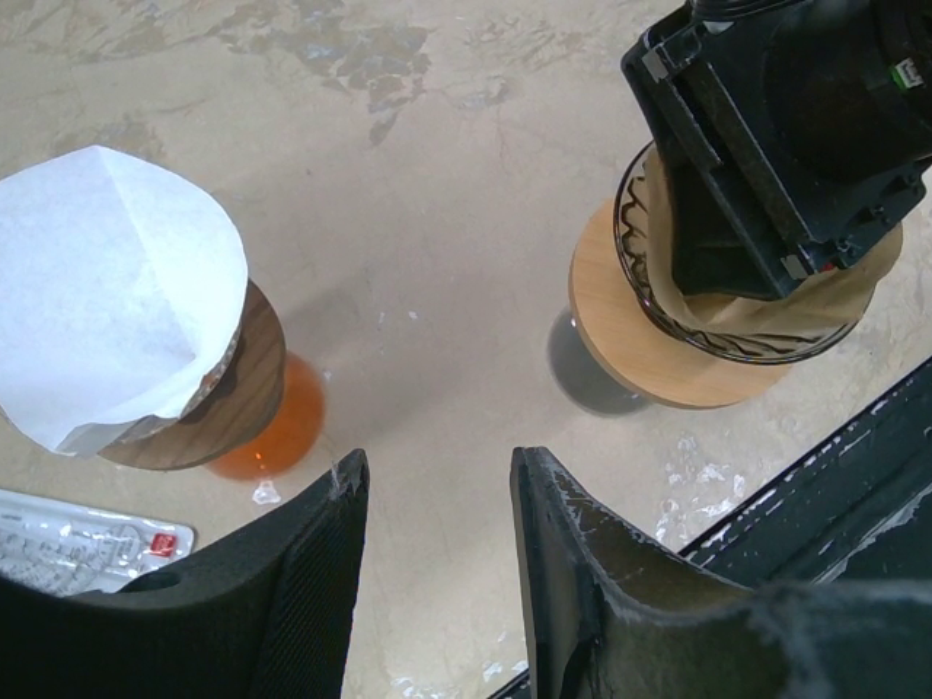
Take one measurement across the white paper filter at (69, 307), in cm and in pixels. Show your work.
Actual size ≈ 9.3 cm
Edges: (1, 407), (164, 169)
Size in the image = √((164 - 1)² + (407 - 169)²) = 288 px
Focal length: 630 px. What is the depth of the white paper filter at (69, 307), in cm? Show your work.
Distance from the camera = focal length · actual size / size in the image = 630 · 9.3 / 288 = 20.3 cm
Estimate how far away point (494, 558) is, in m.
0.398
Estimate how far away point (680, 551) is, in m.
0.409
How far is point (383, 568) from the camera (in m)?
0.392
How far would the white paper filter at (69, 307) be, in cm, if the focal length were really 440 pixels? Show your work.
Distance from the camera = focal length · actual size / size in the image = 440 · 9.3 / 288 = 14.2 cm
